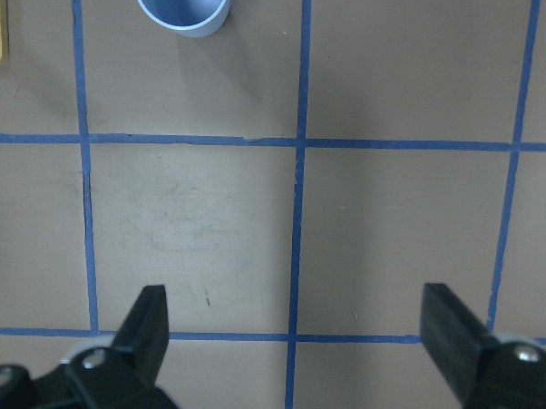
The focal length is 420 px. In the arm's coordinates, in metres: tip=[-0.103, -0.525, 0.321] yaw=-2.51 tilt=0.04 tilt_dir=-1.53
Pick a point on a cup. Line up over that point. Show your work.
Cup: pixel (182, 1)
Going straight down, the gripper lands at: (273, 175)
Error right in the image ≈ -0.092 m
Error up in the image ≈ 0.185 m
Image right, in the arm's axes = (cos(yaw), sin(yaw)) = (cos(-2.51), sin(-2.51)) = (-0.807, -0.590)
Image up, in the arm's axes = (-sin(yaw), cos(yaw)) = (0.590, -0.807)
Move = error right * image right + error up * image up = -0.092 * (-0.807, -0.590) + 0.185 * (0.590, -0.807) = (0.183, -0.095) m
New position = tip + move = (-0.103, -0.525) + (0.183, -0.095) = (0.080, -0.620) m
Distance to move = sqrt(0.183^2 + (-0.095)^2) = 0.206 m
Lined up to begin with (within 0.02 m)? 0.206 >= 0.02, so no
